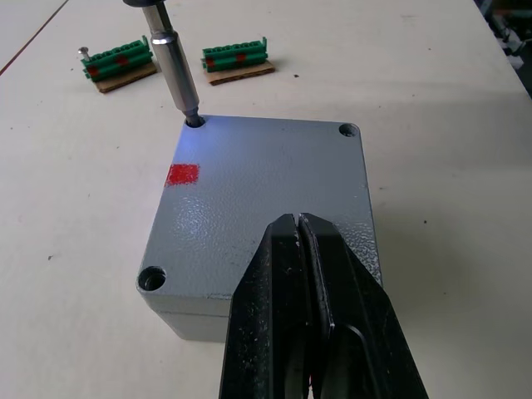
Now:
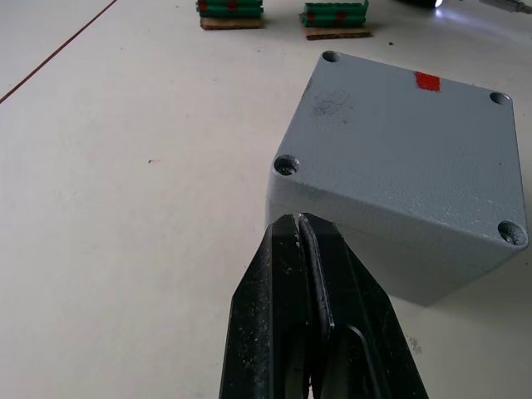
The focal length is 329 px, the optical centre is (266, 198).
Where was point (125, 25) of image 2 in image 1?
[14, 98]
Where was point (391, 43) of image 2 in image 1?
[296, 75]
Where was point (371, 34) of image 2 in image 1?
[275, 69]
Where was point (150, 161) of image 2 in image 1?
[47, 256]
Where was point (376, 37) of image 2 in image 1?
[281, 71]
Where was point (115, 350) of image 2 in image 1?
out of view
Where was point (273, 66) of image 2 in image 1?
[176, 121]
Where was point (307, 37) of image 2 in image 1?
[211, 83]
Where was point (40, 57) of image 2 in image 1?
out of view
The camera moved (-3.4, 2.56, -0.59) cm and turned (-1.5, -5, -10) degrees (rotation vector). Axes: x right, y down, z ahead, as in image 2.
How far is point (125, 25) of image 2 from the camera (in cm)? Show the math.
Match in image 1: (14, 98)
Lens distortion: small
With the camera's turn undone = (14, 98) rotated by (1.5, 5, 10) degrees = (75, 57)
Shift in x = 75 − 125 = -50 px
Pixels from centre = 75 − 266 = -191 px
Depth = (focal length × move right − pixels from centre × move ahead) / shift = (329 × (-3.4) − (-191) × (-0.59)) / (-50) = (-1118.6 − 112.69) / (-50) = -1231.29 / (-50) = 24.6 cm
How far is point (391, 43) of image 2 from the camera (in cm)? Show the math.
Match in image 1: (296, 75)
Lens distortion: small
With the camera's turn undone = (296, 75) rotated by (1.5, 5, 10) degrees = (348, 73)
Shift in x = 348 − 391 = -43 px
Pixels from centre = 348 − 266 = 82 px
Depth = (focal length × move right − pixels from centre × move ahead) / shift = (329 × (-3.4) − 82 × (-0.59)) / (-43) = (-1118.6 − (-48.38)) / (-43) = -1070.22 / (-43) = 24.9 cm
